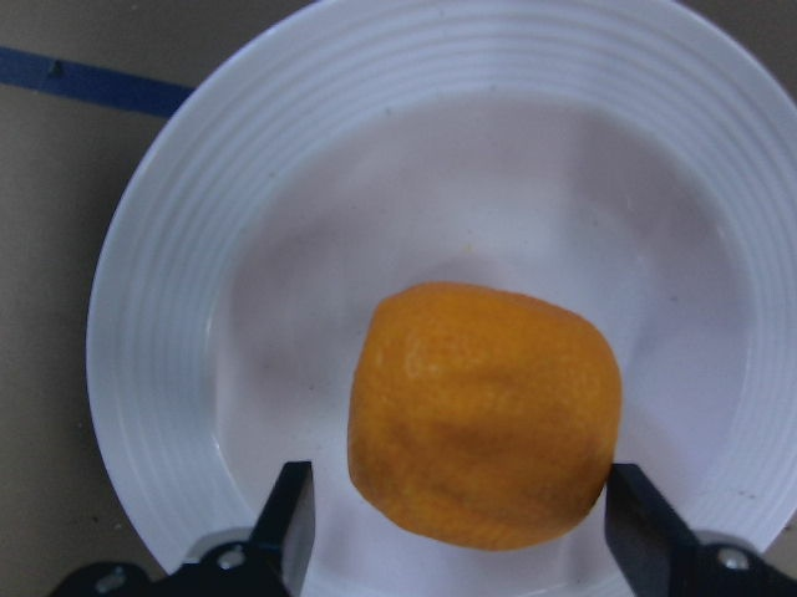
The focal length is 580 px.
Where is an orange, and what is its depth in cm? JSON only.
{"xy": [486, 409], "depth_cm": 13.4}
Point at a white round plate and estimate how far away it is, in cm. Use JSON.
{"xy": [585, 156], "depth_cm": 16.6}
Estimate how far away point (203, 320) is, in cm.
16.6
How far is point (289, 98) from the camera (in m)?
0.148
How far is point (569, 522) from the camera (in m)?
0.144
